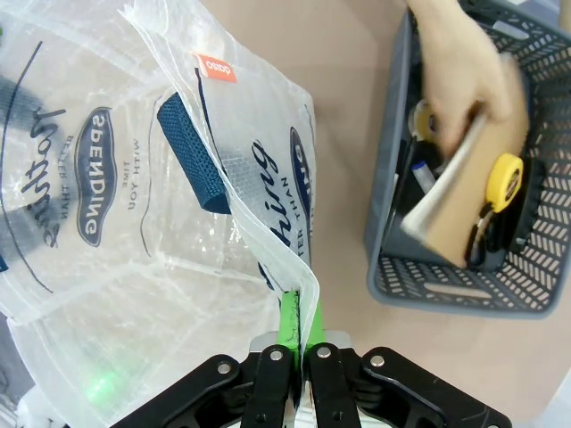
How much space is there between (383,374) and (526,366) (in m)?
0.490

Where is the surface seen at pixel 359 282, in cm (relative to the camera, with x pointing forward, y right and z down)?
(39.7, 8.8, 7.8)

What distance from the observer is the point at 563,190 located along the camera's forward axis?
246 millimetres

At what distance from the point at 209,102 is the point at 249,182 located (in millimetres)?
37

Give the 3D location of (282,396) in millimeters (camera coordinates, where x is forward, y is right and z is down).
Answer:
(77, -2, 46)

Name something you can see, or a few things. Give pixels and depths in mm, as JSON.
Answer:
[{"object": "flat tan package", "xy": [473, 187], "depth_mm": 264}]

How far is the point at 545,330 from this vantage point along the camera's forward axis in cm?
36.5

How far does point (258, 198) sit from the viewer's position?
13.9 cm

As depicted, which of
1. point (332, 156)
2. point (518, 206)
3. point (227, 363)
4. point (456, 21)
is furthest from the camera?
point (332, 156)

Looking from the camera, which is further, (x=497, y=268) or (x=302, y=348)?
(x=497, y=268)

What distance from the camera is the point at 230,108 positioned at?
0.433 feet

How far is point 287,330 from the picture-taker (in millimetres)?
112

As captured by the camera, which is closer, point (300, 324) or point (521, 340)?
point (300, 324)

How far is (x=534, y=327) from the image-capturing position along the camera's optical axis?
1.206ft

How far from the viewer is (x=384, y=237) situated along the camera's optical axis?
0.365 meters

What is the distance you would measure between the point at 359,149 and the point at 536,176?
213 mm

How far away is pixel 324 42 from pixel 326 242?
0.832ft

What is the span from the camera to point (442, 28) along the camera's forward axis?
0.200 meters
